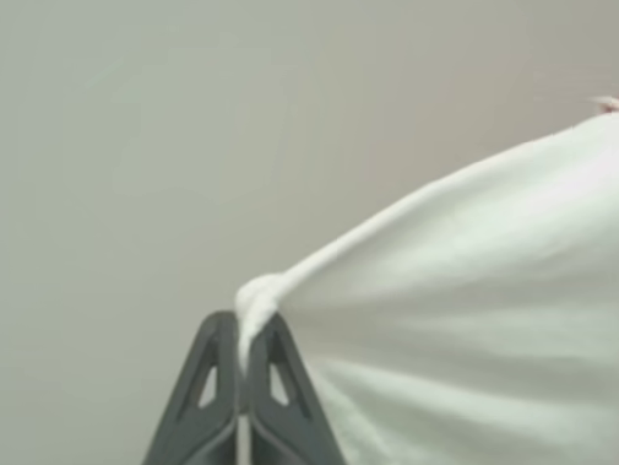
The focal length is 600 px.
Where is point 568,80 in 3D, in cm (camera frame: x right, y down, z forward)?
(12.1, -7.2, 31.2)

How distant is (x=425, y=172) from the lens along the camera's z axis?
1.005 ft

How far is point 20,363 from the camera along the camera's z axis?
285 millimetres

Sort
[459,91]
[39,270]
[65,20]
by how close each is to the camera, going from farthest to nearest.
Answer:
1. [459,91]
2. [39,270]
3. [65,20]

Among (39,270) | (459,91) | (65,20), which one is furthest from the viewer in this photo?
(459,91)

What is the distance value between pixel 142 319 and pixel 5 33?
144 mm

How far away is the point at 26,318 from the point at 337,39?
0.648ft

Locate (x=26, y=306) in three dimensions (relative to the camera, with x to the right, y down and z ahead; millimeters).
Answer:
(-139, 36, 276)

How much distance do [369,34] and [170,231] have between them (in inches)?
4.95

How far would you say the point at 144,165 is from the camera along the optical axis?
270mm

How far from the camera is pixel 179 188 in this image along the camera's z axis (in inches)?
10.94

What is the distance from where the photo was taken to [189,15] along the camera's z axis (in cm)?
25.7

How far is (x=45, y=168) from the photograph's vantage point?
0.260m

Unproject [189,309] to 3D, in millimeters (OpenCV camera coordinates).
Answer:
(-61, 39, 297)

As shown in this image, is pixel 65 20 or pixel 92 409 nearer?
pixel 65 20

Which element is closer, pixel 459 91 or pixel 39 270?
pixel 39 270

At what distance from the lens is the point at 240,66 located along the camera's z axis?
0.269 metres

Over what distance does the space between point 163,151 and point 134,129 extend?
1.6 cm

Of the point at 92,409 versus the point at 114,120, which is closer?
the point at 114,120

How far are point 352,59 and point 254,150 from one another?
5.9 centimetres

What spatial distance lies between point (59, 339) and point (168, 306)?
0.192 ft

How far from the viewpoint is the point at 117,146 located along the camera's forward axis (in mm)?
265

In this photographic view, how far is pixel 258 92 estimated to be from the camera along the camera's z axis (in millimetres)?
274
